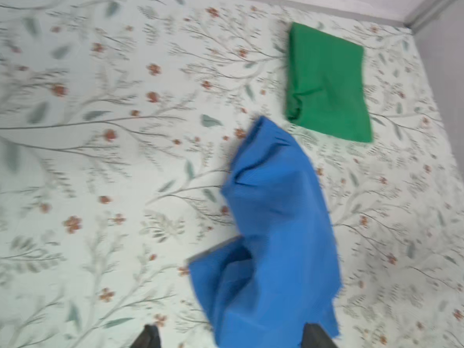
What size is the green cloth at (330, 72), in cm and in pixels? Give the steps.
Real size ~ 16.0 cm
Opposite edges: (329, 134), (332, 36)
Size in the image = sqrt((332 - 329)**2 + (134 - 36)**2) = 98 px
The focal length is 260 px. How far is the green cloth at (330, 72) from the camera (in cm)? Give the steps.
Distance from the camera = focal length * real size / size in the image = 260 * 16.0 / 98 = 42.4 cm
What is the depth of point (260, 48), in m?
0.436
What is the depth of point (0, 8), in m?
0.308
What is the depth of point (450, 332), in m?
0.440
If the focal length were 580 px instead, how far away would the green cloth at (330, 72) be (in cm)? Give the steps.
Distance from the camera = focal length * real size / size in the image = 580 * 16.0 / 98 = 94.7 cm
